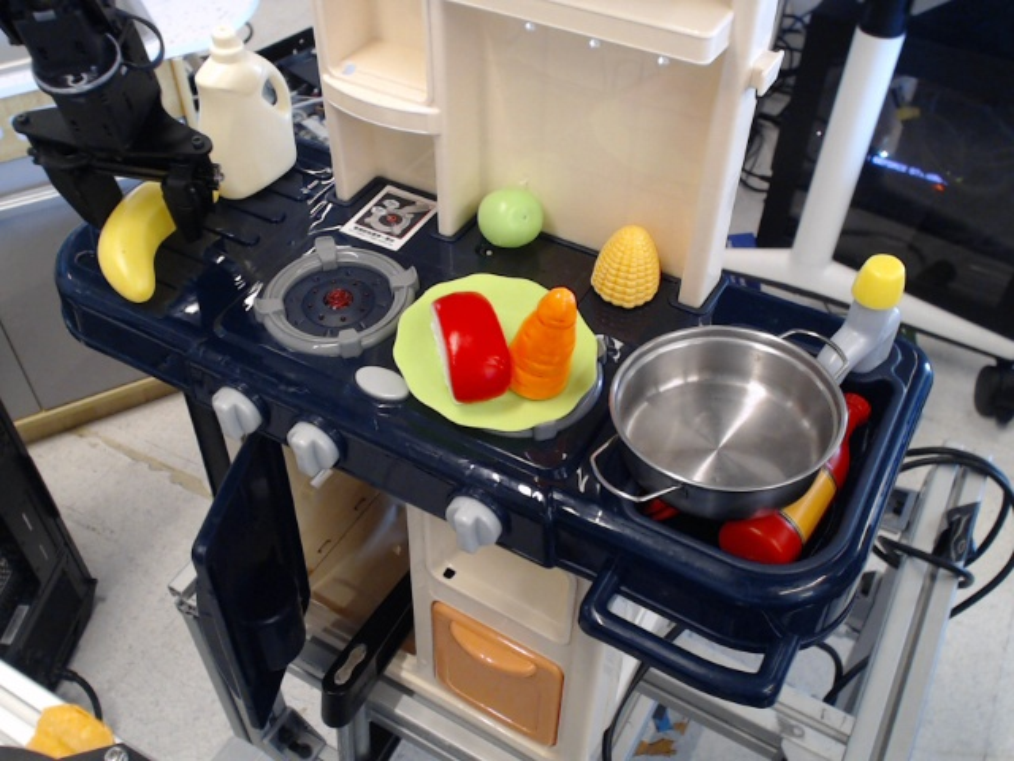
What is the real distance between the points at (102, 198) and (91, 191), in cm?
1.2
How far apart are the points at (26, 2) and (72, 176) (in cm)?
10.7
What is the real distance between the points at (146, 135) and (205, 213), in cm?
6.1
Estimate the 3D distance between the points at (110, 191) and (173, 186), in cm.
7.7
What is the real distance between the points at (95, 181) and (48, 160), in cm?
3.5
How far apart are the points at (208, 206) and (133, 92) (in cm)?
7.9
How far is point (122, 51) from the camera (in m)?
0.45
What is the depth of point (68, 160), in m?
0.49
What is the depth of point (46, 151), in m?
0.49
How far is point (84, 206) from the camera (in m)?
0.52
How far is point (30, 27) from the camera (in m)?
0.41
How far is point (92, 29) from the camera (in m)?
0.42
